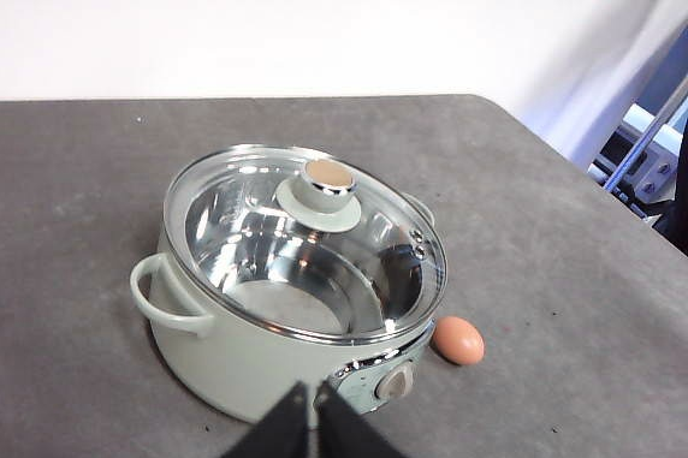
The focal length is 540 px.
L/R offset to the lid from the tips? Answer: left: 1.3 centimeters
L/R offset to the pot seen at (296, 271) from the tips? Answer: left: 1.6 centimeters
